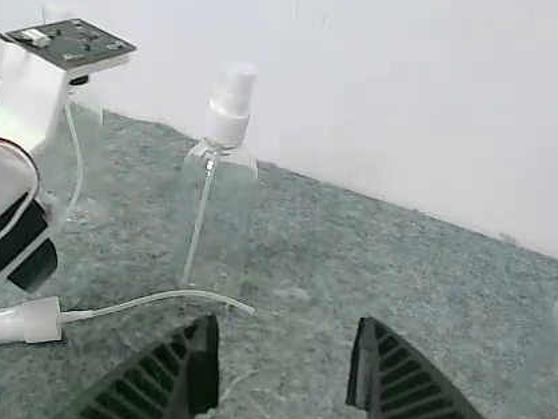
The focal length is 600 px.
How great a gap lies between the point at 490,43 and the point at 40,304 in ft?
0.962

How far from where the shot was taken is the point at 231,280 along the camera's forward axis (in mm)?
331

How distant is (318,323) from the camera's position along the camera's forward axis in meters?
0.321

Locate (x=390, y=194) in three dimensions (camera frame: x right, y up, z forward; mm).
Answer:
(81, 11, 443)

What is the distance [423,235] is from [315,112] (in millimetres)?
118

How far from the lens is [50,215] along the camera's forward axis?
0.261 metres

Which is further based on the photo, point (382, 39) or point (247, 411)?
point (382, 39)

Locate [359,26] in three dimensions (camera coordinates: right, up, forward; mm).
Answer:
(52, 119, 395)

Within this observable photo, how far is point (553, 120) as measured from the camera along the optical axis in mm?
370

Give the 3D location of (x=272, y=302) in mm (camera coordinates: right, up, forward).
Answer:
(-3, -51, 331)

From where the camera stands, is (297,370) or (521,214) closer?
(297,370)

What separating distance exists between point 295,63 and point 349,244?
0.456 ft

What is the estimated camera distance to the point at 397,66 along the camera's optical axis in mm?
397

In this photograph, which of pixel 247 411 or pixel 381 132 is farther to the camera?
pixel 381 132

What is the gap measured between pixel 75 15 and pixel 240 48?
0.503 feet

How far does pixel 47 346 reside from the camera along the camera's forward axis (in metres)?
0.292

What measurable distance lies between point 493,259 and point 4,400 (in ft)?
0.951

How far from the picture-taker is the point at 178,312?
1.034 feet

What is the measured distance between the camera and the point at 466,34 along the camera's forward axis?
0.368 m

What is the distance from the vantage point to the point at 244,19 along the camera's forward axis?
42.8 cm

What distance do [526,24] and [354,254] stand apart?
0.165 metres
